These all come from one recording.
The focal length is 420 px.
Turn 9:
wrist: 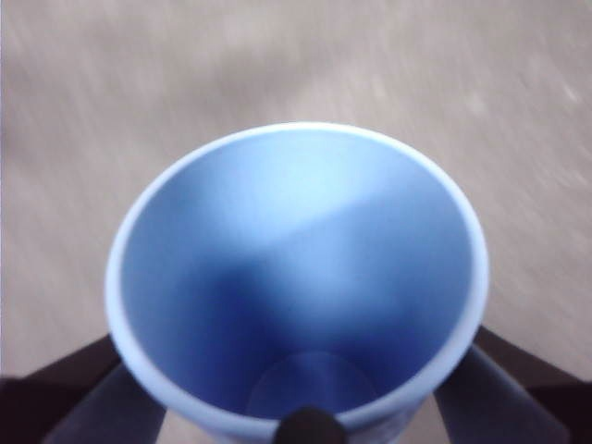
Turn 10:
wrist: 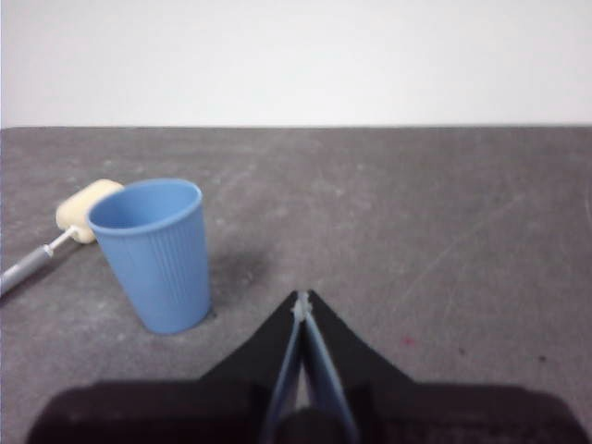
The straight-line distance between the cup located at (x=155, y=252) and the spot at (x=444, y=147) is 0.50 m.
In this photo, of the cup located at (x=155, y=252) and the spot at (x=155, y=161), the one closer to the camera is the cup located at (x=155, y=252).
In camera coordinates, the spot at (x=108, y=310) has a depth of 0.37 m.
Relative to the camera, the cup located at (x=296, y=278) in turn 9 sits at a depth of 0.14 m.
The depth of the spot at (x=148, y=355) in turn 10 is 0.32 m.
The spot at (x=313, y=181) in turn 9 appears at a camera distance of 0.11 m.
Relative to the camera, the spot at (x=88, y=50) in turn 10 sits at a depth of 0.80 m.
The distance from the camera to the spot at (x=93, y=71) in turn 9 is 0.27 m.
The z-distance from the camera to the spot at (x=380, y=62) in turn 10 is 0.70 m.
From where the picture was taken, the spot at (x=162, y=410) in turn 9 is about 0.11 m away.
